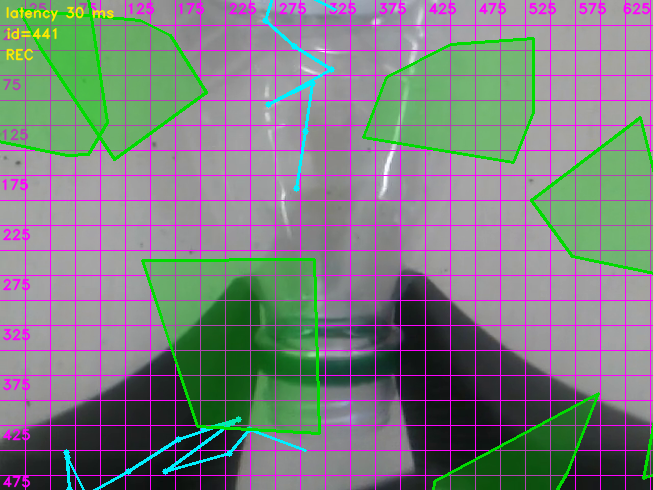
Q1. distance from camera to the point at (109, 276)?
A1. 14.8cm

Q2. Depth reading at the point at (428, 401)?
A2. 9.9cm

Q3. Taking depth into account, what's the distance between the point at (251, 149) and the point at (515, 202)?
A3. 7.6cm

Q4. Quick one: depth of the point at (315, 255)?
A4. 13.7cm

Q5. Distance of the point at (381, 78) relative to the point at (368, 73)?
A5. 0.4cm

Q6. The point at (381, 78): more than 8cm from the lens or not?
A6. Yep

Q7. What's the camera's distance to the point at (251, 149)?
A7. 14.6cm

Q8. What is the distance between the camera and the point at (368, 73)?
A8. 14.2cm

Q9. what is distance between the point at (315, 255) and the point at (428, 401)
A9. 5.1cm

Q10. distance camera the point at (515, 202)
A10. 14.0cm

